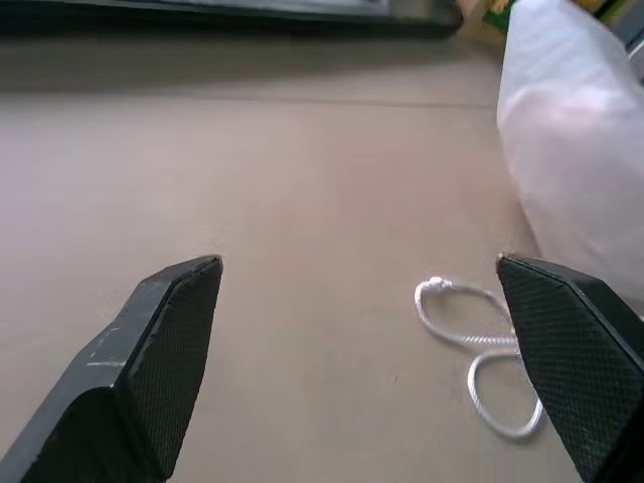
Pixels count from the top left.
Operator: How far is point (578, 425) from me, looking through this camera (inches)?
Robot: Approximately 2.8 in.
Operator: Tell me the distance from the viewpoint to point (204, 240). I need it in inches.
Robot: Approximately 6.3 in.
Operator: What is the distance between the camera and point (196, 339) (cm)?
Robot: Approximately 8.0 cm.
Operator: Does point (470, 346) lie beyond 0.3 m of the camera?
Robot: No.
